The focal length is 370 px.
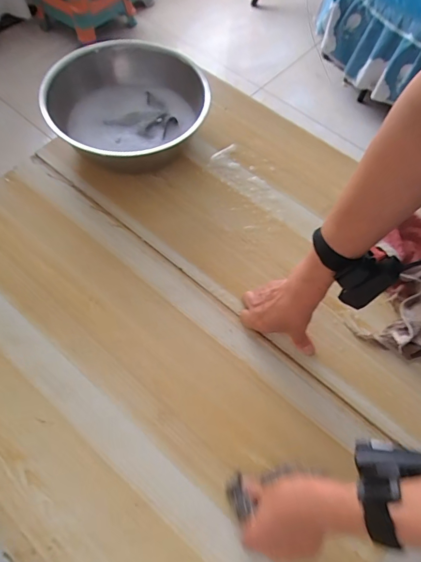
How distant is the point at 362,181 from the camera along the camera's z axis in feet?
1.11

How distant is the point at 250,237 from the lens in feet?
2.04

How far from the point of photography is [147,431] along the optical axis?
487 mm

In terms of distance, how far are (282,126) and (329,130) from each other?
93.6cm

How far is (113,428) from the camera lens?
484 millimetres

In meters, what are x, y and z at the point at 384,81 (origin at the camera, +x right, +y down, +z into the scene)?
(0.620, -0.710, 1.324)

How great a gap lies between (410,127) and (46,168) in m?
0.60

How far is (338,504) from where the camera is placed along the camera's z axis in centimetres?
34.4

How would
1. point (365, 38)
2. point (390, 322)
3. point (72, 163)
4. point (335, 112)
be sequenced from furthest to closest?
point (335, 112) > point (365, 38) > point (72, 163) > point (390, 322)

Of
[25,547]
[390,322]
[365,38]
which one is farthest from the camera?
[365,38]

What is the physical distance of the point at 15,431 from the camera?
47.4cm

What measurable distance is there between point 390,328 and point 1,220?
0.64 metres

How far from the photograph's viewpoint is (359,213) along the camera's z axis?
0.35 meters

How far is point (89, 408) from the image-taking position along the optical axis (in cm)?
49.0

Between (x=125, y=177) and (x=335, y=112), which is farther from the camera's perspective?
(x=335, y=112)

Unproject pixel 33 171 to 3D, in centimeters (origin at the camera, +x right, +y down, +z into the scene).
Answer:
(-32.2, -19.8, 67.5)

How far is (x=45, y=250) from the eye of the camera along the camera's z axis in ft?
1.95

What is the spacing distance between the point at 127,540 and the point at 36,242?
0.44 m

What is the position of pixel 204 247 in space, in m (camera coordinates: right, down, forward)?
(-0.009, -0.054, 0.610)

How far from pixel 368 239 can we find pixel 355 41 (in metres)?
1.32

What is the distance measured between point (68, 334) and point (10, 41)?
1.99m

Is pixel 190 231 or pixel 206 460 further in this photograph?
pixel 190 231

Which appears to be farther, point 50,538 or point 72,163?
point 72,163
